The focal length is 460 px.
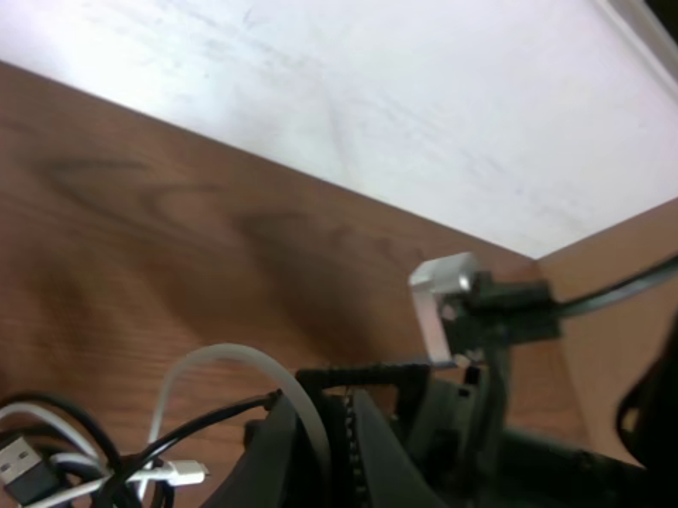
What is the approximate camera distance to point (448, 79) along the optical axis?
501mm

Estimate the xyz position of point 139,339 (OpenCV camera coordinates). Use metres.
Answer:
(-0.173, 0.074, 0.390)

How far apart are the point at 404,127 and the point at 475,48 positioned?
0.403 feet

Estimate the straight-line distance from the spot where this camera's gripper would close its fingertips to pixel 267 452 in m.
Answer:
0.029

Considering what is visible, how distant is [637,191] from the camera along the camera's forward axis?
2.548 ft

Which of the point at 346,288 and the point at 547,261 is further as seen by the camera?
the point at 547,261

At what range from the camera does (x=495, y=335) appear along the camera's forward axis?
0.555 ft

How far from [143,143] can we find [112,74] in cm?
7.1

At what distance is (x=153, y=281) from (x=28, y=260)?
0.100 meters

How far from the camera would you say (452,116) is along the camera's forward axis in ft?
1.821

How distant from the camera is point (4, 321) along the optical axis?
332mm

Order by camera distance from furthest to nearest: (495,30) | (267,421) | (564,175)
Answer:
(564,175)
(495,30)
(267,421)

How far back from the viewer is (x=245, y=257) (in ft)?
1.635

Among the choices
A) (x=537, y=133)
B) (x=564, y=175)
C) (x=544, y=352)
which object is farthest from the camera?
(x=544, y=352)

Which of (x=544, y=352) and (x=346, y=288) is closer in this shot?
(x=346, y=288)

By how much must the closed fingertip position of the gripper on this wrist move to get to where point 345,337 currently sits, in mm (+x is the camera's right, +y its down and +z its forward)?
(11, 66, 451)

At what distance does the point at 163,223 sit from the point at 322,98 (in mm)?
217

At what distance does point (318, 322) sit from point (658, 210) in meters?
0.676

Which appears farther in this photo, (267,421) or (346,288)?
(346,288)

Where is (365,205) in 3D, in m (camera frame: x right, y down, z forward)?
(0.038, -0.071, 0.674)

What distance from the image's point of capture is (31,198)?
1.239ft

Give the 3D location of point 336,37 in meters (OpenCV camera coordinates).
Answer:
(-0.002, -0.206, 0.435)

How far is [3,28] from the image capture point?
382 millimetres

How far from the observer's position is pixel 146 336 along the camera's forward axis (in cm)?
39.6

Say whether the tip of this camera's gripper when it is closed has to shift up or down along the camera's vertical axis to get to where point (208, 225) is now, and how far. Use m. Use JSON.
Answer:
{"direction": "up", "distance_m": 0.064}

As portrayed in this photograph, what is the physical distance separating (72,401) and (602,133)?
68.1cm

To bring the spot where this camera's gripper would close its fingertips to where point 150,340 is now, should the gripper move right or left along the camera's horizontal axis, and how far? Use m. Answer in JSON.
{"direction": "left", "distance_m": 0.162}
